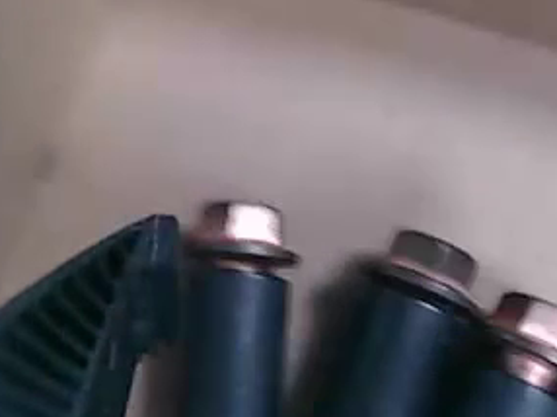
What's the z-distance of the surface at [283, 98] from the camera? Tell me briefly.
Somewhere near 18.1 cm.
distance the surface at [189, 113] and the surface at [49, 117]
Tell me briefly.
Looks like 2.8 cm.
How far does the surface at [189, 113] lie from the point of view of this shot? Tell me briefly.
17.9 cm from the camera.
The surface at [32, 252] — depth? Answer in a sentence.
It's roughly 17.6 cm from the lens.
